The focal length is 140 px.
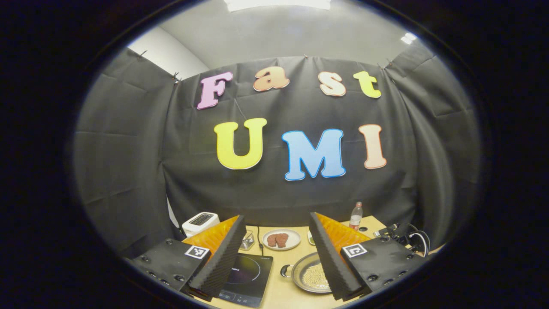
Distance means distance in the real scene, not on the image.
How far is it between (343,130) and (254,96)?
66.6cm

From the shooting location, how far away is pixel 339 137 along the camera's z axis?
0.800m

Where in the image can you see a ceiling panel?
(277, 4)

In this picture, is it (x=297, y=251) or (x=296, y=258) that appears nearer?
(x=296, y=258)

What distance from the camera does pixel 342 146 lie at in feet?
2.618

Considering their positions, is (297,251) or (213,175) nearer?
(297,251)

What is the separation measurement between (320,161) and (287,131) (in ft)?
0.961

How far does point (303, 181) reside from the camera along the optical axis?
832 millimetres

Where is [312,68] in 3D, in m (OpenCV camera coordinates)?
(0.300, -0.773, 0.821)

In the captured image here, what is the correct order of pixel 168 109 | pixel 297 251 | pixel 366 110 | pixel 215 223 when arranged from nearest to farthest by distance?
pixel 297 251, pixel 215 223, pixel 366 110, pixel 168 109

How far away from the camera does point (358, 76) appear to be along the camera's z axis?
0.767m

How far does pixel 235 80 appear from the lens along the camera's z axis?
0.893 meters

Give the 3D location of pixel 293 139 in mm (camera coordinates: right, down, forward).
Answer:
(123, -118, 832)

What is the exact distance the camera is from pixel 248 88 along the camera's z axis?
881 mm

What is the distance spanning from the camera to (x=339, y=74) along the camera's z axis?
0.797 m

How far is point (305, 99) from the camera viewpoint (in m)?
0.835

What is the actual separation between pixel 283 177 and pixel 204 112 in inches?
31.14

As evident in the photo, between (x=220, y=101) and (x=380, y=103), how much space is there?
1247 mm
